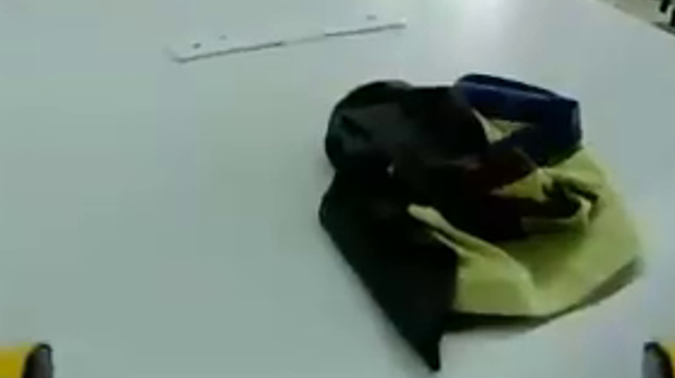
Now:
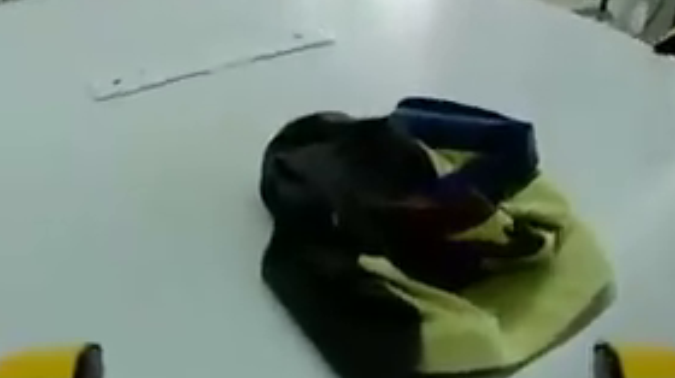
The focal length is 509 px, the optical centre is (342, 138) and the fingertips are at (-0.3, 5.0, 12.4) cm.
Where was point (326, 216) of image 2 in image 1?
[383, 167]
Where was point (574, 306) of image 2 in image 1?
[604, 271]
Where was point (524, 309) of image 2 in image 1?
[557, 268]
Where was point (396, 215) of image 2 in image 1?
[448, 172]
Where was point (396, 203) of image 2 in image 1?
[449, 162]
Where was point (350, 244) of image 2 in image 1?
[403, 193]
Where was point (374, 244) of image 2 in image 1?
[425, 194]
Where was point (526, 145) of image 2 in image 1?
[571, 120]
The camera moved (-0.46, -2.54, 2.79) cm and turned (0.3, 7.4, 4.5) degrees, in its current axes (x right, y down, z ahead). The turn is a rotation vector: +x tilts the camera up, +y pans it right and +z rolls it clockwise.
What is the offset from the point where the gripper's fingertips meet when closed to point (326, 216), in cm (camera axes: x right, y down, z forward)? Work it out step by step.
Match in image 1: (383, 167)
Lens distortion: small
Without the rotation = (383, 167) rotated by (-0.3, -7.4, -4.5) degrees = (319, 169)
Disparity in y = 169 - 216 = -47 px
Pixels from centre = 169 - 138 = 31 px
Depth = (focal length * move down - pixels from centre * move ahead) / disparity = (509 * (-2.54) - 31 * 2.79) / (-47) = (-1292.86 - 86.49) / (-47) = -1379.35 / (-47) = 29.3 cm
Right of the camera = (x - centre x) * depth / focal length = (326 - 342) * 29.3 / 509 = -0.9 cm
Down from the camera = (y - centre y) * depth / focal length = (216 - 138) * 29.3 / 509 = 4.5 cm
From the fingertips = (right, down, depth) - fingertips = (-0.9, 4.5, 29.3) - (-0.3, 5.0, 12.4) = (-0.6, -0.5, 16.9) cm
Between the fingers? no
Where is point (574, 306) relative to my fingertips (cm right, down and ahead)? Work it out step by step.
Match in image 1: (604, 271)
Lens distortion: too large to triangulate
Estimated depth ≈ 25.8 cm
Right of the camera ≈ 13.3 cm
Down from the camera ≈ 9.7 cm
From the fingertips = (right, down, depth) - fingertips = (13.3, 9.7, 25.8) - (-0.3, 5.0, 12.4) = (13.6, 4.7, 13.4) cm
Between the fingers? no
